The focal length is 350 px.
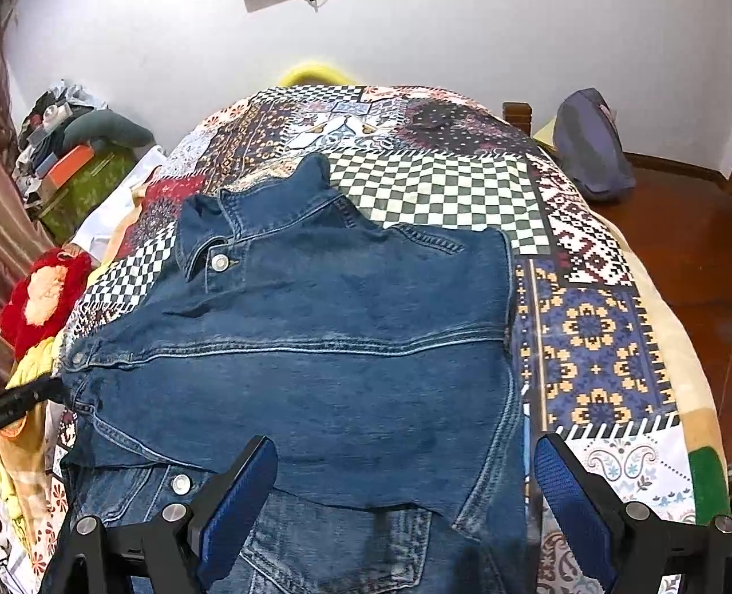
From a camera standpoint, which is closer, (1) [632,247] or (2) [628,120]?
(1) [632,247]

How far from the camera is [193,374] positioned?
26.8 cm

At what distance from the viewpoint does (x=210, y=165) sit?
595mm

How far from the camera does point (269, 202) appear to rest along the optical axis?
0.341 metres

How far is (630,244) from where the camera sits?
98.4cm

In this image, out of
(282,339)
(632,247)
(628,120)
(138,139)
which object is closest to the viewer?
(282,339)

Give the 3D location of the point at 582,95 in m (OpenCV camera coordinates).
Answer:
(0.826, -0.851, 1.047)

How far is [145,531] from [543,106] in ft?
5.456

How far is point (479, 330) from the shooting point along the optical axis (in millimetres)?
219

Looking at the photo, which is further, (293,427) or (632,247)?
(632,247)

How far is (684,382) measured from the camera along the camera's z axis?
0.164 meters

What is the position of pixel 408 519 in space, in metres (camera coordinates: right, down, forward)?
(0.022, 0.128, 0.173)

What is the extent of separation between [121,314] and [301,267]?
0.328 metres

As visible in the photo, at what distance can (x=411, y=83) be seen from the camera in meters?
1.250

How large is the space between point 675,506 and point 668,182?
1.807 meters

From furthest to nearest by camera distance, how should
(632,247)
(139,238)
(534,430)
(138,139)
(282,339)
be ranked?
1. (138,139)
2. (632,247)
3. (139,238)
4. (282,339)
5. (534,430)

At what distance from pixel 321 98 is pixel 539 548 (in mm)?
788

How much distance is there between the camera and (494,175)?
382 mm

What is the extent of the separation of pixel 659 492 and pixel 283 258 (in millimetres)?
339

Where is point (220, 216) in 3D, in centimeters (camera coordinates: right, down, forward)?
(-15.6, -8.8, 34.8)

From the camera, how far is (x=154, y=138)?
57.10 inches

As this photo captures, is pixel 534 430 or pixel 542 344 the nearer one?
pixel 534 430

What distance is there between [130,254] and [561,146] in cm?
142.9
